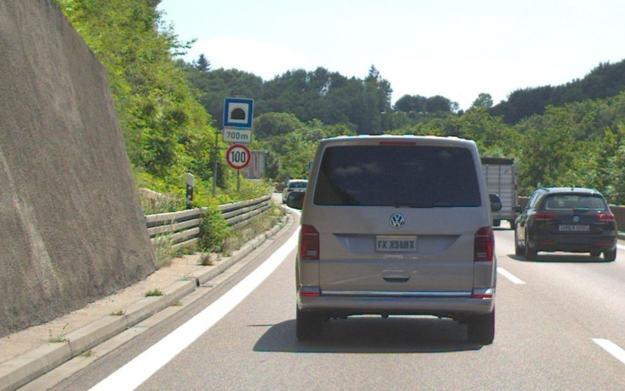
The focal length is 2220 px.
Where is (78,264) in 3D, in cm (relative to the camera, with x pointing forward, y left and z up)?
(2314, 242, -71)

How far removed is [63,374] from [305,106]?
4627 cm

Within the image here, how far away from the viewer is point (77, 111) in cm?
2612

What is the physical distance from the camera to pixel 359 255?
64.2 feet

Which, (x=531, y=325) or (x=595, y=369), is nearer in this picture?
(x=595, y=369)

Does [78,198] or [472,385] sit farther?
[78,198]

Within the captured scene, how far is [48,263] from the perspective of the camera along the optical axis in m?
21.3

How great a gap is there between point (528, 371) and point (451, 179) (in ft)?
7.79

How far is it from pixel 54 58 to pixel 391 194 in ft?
23.2

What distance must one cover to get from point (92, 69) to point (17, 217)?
857cm

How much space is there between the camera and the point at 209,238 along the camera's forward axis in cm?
3970

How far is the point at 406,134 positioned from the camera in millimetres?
19770

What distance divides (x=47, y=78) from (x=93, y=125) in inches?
119

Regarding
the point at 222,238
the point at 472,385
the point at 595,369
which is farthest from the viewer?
the point at 222,238

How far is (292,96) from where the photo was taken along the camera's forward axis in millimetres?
64013

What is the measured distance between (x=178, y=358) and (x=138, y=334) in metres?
2.63

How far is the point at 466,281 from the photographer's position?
1949 cm

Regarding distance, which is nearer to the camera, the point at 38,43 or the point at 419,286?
the point at 419,286

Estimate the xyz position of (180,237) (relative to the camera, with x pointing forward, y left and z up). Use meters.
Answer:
(34.68, 2.05, -0.65)

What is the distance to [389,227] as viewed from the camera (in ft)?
64.1

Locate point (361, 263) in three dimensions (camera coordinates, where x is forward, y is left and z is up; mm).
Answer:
(19541, -429, -593)

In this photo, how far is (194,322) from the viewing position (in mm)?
23307

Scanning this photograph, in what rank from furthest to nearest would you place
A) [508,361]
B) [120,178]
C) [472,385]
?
[120,178], [508,361], [472,385]
